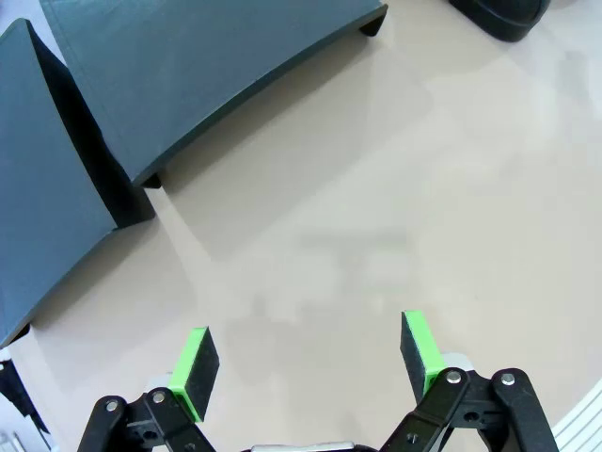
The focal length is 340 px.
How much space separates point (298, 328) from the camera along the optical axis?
243mm

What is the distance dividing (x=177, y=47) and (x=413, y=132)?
18.2 centimetres

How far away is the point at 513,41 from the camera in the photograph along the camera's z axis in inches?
9.31

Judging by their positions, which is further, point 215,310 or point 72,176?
point 215,310

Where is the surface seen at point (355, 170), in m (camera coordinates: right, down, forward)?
(0.037, -0.045, 0.248)

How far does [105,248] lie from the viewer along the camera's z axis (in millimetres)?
274

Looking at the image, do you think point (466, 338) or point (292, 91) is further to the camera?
point (292, 91)

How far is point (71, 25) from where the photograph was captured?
195 mm

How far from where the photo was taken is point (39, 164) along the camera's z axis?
20.0cm

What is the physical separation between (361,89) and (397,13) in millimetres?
91

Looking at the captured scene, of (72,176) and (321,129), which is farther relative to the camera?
(321,129)

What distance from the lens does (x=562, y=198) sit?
0.221 m

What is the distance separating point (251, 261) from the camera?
0.253 meters

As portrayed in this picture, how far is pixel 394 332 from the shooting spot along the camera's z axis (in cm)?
23.3

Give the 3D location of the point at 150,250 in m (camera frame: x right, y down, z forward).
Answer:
(-0.129, 0.015, 0.267)

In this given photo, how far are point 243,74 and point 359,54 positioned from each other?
0.115 m

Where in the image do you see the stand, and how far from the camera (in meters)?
[216, 65], 0.197 meters

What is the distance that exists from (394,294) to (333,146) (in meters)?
0.118
